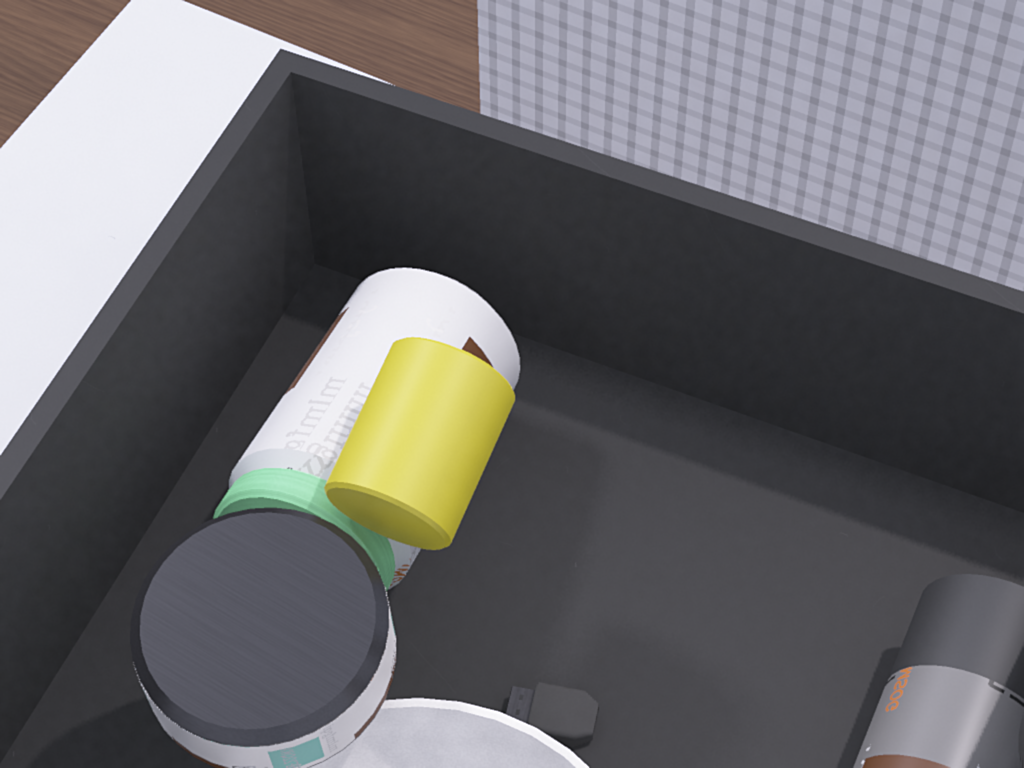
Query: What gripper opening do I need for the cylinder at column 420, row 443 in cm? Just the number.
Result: 5
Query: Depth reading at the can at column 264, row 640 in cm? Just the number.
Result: 74
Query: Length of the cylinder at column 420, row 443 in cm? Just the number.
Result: 7
